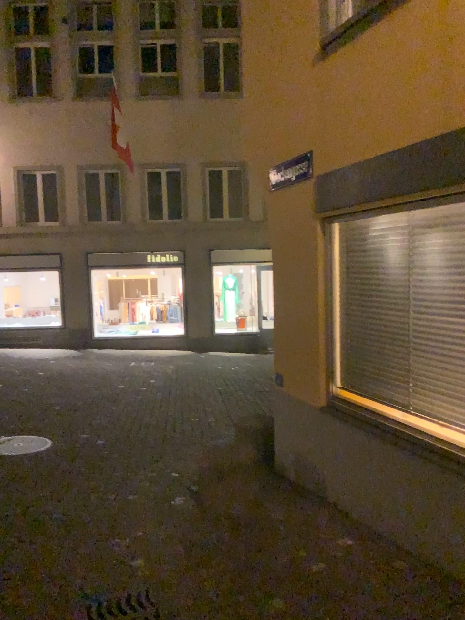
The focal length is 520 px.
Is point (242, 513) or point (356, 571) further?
point (242, 513)

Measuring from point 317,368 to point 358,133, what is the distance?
1829mm

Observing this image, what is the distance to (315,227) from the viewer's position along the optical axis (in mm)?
4121

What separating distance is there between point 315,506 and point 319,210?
232 centimetres

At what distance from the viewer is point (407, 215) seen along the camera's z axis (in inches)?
126

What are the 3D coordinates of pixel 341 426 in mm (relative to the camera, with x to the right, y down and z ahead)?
(832, 931, 3904)

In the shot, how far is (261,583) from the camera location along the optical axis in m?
3.00

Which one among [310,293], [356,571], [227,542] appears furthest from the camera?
[310,293]

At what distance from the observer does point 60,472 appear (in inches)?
196

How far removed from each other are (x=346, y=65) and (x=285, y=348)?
7.92 ft

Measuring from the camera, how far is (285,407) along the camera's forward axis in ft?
15.7

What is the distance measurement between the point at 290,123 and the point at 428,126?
5.70ft

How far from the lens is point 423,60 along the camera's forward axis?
9.64 ft

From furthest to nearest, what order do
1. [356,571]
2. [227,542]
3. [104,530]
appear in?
[104,530]
[227,542]
[356,571]

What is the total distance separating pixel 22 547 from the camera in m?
3.52

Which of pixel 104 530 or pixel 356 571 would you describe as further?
pixel 104 530

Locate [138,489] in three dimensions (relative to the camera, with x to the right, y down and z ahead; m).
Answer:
(-0.83, 1.65, 4.57)

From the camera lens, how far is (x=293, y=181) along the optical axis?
177 inches

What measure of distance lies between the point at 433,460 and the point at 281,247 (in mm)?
2352

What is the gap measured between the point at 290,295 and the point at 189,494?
76.3 inches

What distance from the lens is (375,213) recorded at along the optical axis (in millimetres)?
3426

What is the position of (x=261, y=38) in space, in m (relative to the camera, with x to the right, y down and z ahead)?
(0.29, -2.55, 4.98)

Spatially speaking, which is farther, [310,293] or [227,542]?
[310,293]
